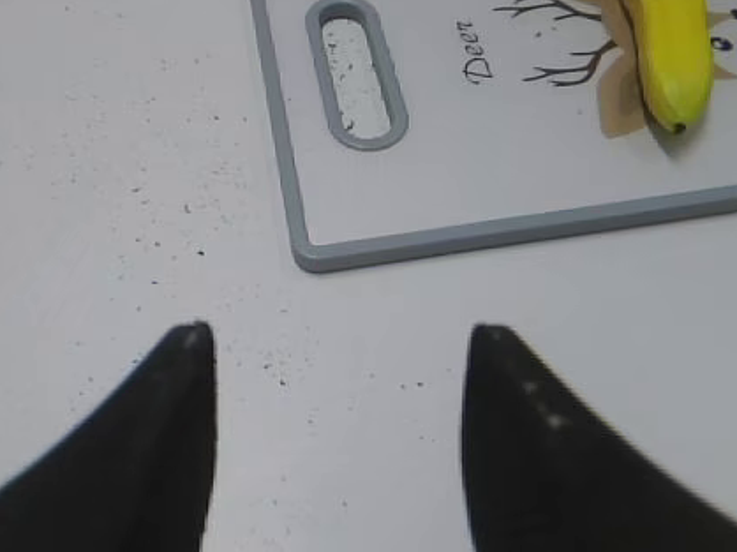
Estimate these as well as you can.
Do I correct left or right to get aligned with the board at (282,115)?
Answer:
left
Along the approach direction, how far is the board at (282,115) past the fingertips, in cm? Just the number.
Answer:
29.6
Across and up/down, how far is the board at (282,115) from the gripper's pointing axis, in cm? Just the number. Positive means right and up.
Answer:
(-2.4, -5.4)
